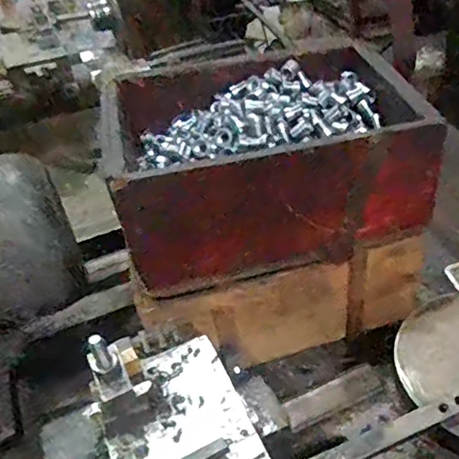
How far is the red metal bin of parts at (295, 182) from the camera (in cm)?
67.4
